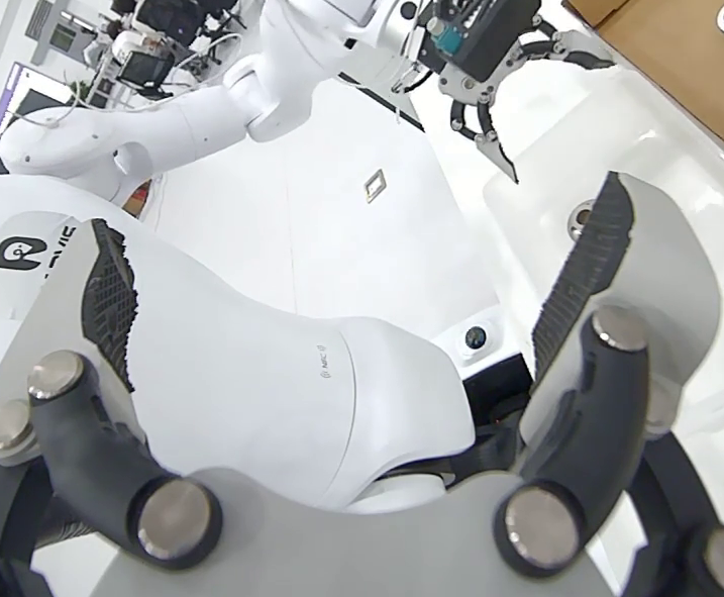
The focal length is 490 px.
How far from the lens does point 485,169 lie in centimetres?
68.3

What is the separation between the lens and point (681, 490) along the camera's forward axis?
77 mm

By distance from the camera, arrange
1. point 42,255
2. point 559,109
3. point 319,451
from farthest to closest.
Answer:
point 559,109 → point 319,451 → point 42,255

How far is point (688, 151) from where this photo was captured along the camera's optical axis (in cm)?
46.4

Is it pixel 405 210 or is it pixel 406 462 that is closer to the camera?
pixel 406 462

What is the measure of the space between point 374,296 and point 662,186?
1554 millimetres

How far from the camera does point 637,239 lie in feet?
0.292

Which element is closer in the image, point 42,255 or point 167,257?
point 42,255

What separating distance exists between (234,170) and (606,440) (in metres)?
3.807

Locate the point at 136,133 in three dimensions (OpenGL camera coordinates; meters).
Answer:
(-0.264, 0.184, -0.524)

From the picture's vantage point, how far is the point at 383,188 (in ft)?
7.024

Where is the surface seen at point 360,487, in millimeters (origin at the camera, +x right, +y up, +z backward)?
(-7, -192, -550)

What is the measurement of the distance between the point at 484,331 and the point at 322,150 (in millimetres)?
1947

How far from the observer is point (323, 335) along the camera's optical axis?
1.896 ft

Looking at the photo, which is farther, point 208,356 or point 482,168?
point 482,168

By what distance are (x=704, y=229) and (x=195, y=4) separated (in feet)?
10.396

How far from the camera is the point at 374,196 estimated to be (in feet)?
7.163

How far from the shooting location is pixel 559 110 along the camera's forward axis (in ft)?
1.983

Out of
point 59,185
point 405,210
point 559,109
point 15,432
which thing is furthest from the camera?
point 405,210

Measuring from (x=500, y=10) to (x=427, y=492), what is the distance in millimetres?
479

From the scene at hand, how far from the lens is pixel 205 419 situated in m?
0.441

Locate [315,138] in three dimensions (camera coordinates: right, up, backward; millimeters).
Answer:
(-322, 946, -2792)
